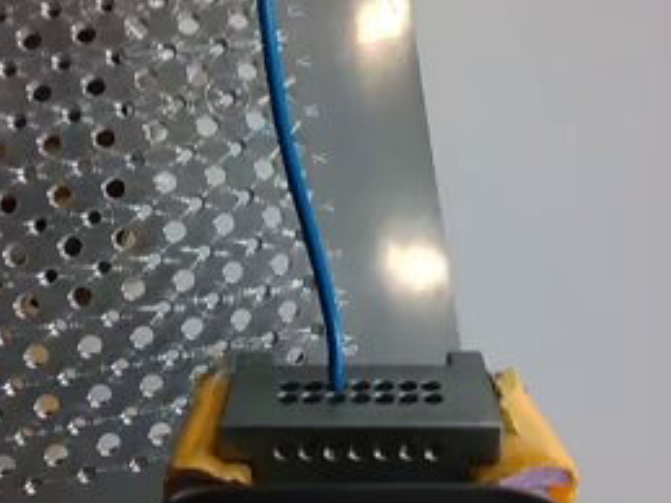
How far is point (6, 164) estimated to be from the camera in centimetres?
30.1

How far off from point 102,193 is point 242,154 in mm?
57

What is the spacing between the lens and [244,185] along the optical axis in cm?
31.9

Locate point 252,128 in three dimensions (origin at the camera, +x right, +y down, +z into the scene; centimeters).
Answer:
(-3.4, -5.0, 32.0)

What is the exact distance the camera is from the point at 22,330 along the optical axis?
30.3cm

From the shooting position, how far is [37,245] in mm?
304

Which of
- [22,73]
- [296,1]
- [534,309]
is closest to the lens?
[22,73]

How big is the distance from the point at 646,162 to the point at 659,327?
1.058 feet

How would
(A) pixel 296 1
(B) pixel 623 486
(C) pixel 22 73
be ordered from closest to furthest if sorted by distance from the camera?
(C) pixel 22 73 < (A) pixel 296 1 < (B) pixel 623 486

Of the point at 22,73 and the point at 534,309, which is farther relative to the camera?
the point at 534,309

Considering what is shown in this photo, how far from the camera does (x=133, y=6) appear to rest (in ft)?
1.02

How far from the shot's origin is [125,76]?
309 mm

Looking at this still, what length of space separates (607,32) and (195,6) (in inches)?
22.51

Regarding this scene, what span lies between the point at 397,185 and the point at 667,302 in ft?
0.93

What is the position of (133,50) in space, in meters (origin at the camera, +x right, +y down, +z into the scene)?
(-0.078, -0.078, 0.310)

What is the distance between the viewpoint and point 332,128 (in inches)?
12.84

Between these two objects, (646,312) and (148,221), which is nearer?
(148,221)

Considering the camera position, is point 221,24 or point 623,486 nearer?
point 221,24

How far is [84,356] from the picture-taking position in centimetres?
30.7

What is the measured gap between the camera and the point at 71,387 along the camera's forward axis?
1.005 feet

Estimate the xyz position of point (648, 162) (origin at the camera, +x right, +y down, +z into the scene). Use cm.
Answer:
(31.2, -8.9, 77.9)

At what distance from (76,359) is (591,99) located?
0.60 m

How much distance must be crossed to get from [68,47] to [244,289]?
0.374ft
